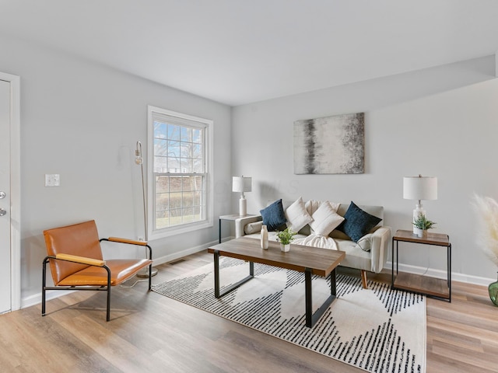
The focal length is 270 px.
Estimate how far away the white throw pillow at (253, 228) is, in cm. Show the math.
Opposite edges: (244, 229), (262, 225)
Actual size ≈ 27.7 cm
Apparent size = √((262 − 244)² + (229 − 225)²) = 18 px
Distance = focal length × actual size / apparent size = 270 × 27.7 / 18 = 415.5 cm
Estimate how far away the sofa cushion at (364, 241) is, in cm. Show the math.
Opposite edges: (368, 233), (368, 251)
Actual size ≈ 20.0 cm
Apparent size = 251 − 233 = 18 px
Distance = focal length × actual size / apparent size = 270 × 20.0 / 18 = 300.0 cm
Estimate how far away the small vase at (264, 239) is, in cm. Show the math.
Opposite edges: (264, 225), (264, 250)
Actual size ≈ 26.7 cm
Apparent size = 250 − 225 = 25 px
Distance = focal length × actual size / apparent size = 270 × 26.7 / 25 = 288.4 cm
